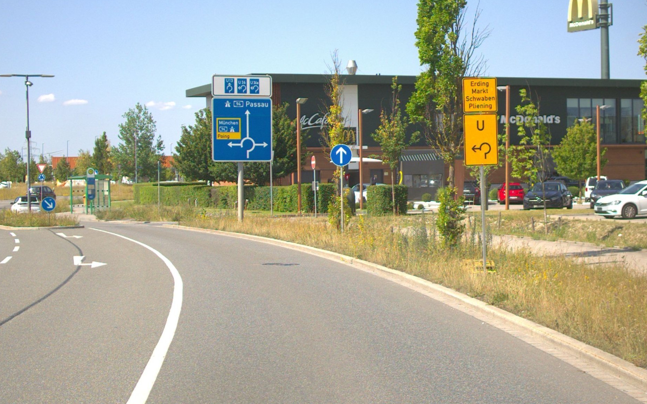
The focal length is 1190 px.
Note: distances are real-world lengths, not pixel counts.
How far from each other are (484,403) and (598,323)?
4.34 m

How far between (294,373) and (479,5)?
570 inches

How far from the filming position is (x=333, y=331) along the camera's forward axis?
1275 centimetres

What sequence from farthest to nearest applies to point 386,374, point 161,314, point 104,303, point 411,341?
point 104,303 → point 161,314 → point 411,341 → point 386,374

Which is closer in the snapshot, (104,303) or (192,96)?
(104,303)

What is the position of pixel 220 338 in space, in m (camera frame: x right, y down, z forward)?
(-1.04, 1.38, 12.16)

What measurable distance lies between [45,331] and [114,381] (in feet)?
11.7

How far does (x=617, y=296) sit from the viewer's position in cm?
1346

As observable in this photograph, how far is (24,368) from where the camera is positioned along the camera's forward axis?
32.9 feet

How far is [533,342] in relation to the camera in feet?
39.5

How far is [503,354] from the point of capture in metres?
11.2

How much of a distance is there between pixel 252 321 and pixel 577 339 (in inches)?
156

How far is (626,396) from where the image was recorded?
29.5 feet

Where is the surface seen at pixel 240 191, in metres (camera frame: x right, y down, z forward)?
(-5.19, -0.64, 74.73)

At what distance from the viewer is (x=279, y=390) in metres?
9.06

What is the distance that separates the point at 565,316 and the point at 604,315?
1.36 feet

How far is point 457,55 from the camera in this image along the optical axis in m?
22.1

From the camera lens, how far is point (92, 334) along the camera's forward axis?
12.4 metres

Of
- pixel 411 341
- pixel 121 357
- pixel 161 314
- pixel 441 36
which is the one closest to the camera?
pixel 121 357

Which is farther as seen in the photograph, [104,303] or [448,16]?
[448,16]

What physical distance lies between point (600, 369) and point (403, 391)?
2.20 metres

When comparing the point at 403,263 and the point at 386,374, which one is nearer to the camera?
the point at 386,374

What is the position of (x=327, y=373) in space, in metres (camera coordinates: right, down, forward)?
(0.04, 1.42, 9.96)
